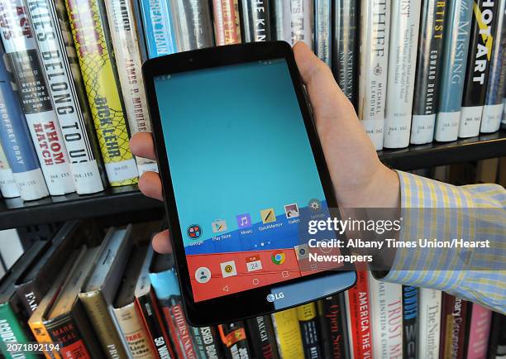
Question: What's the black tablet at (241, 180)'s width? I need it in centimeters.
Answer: 12.5

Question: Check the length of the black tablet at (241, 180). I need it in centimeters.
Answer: 20.8

